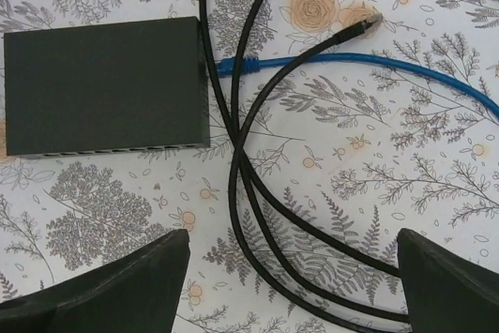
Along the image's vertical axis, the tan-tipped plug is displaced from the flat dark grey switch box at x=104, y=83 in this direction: up.
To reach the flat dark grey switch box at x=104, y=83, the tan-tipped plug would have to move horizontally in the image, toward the left.
